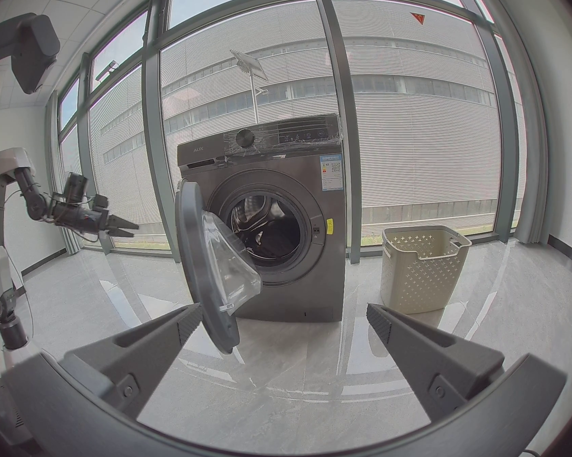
In the actual world, the spot at pixel (434, 204) is how far from the spot at pixel (285, 156)? [inches] -> 48.2 inches
distance from camera to the spot at pixel (226, 98)? [inches] -> 40.8 inches
Distance of the spot at pixel (170, 292) from the lens? [inches] -> 41.1 inches
Depth-wise, which is further back, the spot at pixel (159, 195) or the spot at pixel (285, 156)? -> the spot at pixel (159, 195)
What's the depth to the spot at pixel (434, 204)? [inches] -> 42.0 inches
How far does the camera sit from the spot at pixel (193, 79)? [inches] -> 39.4 inches
